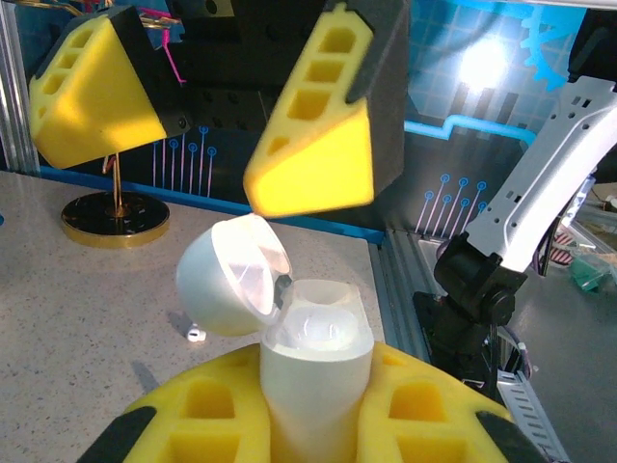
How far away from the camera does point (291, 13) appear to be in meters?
0.14

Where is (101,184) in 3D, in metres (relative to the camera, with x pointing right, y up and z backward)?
(-0.402, 0.090, -0.724)

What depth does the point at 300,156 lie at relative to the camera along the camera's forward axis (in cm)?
9.6

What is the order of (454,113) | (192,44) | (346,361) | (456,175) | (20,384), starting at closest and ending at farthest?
(346,361), (192,44), (20,384), (454,113), (456,175)

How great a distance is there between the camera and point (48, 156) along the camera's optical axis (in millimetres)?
144

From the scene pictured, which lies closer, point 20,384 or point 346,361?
point 346,361

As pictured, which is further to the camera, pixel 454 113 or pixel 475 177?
pixel 475 177

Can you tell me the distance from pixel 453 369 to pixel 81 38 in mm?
464

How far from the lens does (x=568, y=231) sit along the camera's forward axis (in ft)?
2.39

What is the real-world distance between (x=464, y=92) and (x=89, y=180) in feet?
2.34

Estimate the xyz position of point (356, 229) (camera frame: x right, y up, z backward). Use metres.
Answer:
(0.097, 0.004, -0.767)

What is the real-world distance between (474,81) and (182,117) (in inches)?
23.20

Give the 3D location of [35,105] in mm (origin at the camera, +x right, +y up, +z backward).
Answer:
(-109, 50, -147)

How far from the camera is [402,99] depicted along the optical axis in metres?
0.12

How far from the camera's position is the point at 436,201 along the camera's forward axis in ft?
2.41

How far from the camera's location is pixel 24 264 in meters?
0.48

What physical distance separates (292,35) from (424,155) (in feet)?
1.96

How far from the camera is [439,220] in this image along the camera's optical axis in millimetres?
754

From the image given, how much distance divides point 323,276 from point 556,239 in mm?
480

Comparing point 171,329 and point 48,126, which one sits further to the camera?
point 171,329

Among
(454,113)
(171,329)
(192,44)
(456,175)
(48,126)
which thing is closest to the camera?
(48,126)

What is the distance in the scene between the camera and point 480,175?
0.71 m
